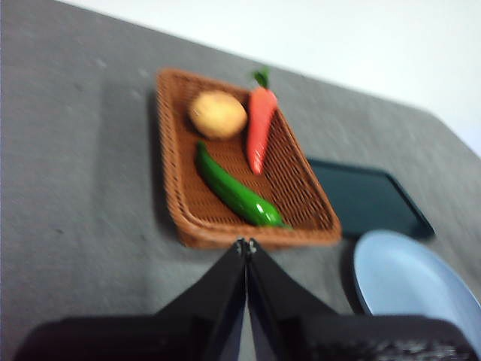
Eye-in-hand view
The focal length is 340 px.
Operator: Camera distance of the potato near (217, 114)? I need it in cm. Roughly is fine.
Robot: 44 centimetres, roughly.
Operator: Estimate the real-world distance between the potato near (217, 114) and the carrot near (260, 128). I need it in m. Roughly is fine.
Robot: Straight line: 0.07 metres.
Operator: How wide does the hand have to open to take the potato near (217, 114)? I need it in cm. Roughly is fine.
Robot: Probably around 7 centimetres.
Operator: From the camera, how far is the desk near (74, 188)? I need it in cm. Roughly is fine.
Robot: 34 centimetres, roughly.
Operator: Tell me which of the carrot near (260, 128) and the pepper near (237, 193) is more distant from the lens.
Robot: Probably the carrot.
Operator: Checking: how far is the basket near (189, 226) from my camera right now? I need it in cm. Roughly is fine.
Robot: Depth: 29 centimetres.
